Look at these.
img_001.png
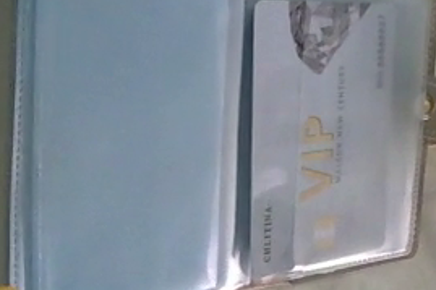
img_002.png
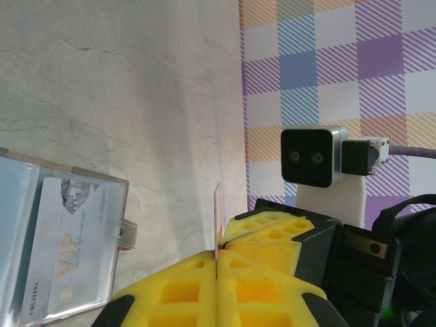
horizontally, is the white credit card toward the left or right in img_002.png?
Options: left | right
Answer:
left
